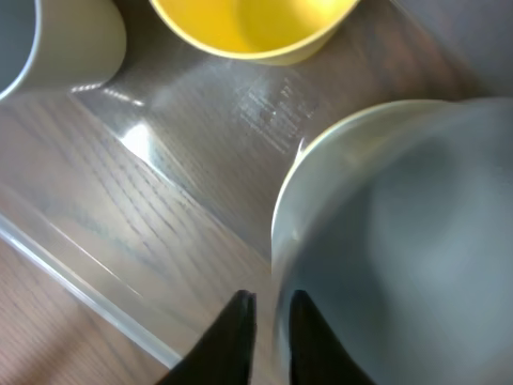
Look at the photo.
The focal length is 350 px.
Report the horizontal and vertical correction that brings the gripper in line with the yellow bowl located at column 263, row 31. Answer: left 0.4 cm, up 7.2 cm
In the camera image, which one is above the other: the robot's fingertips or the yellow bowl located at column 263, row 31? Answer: the yellow bowl located at column 263, row 31
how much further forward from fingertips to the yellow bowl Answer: 13.5 cm
